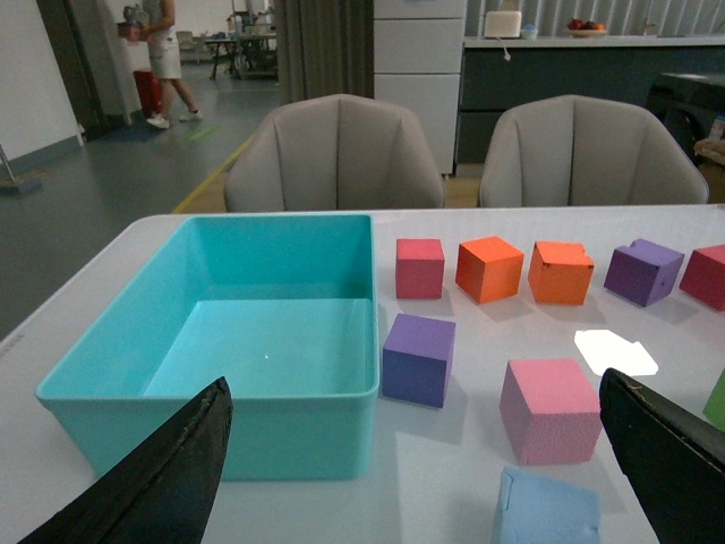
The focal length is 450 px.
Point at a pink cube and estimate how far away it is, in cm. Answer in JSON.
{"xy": [419, 255], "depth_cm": 56.4}
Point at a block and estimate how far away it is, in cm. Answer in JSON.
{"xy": [549, 401], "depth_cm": 34.6}
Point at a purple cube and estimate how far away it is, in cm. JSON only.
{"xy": [646, 266], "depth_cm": 54.3}
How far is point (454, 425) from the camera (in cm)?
40.9
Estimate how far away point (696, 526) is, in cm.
7.6
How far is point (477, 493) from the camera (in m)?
0.351
